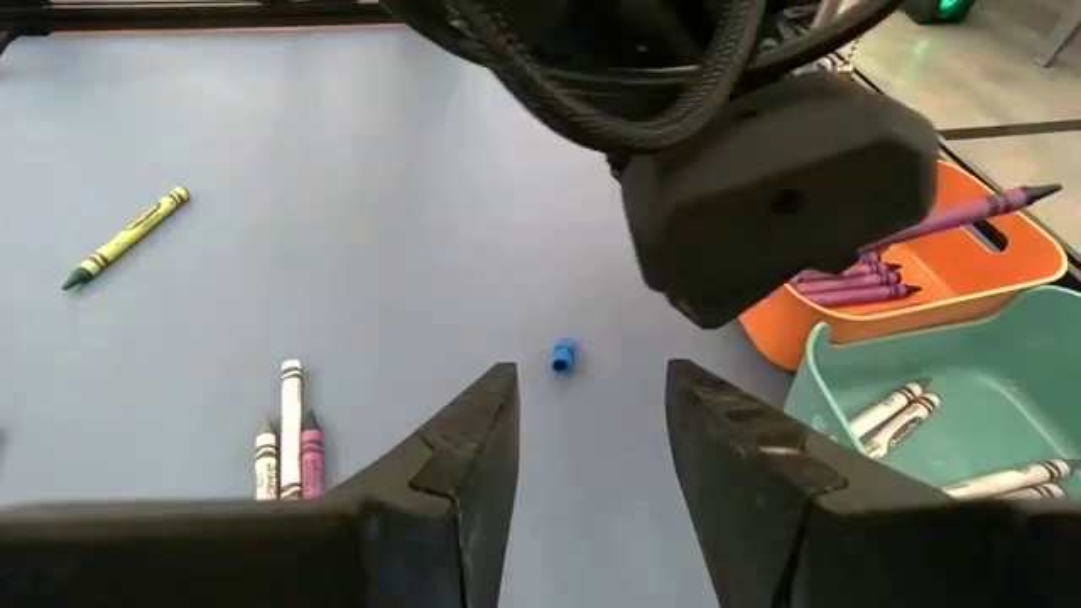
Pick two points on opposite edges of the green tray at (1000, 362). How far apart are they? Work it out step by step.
Physical size ≈ 7.0 cm
Edge pixels: (929, 329), (954, 481)
Size in the image = √((954 - 929)² + (481 - 329)²) = 154 px
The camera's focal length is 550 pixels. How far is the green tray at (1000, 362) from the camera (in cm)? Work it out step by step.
Distance from the camera = focal length · physical size / size in the image = 550 · 7.0 / 154 = 25.0 cm
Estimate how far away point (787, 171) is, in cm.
10.6
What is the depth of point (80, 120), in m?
0.415
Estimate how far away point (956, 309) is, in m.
0.250
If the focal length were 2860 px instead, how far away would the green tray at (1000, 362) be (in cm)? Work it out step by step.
Distance from the camera = focal length · physical size / size in the image = 2860 · 7.0 / 154 = 130.0 cm
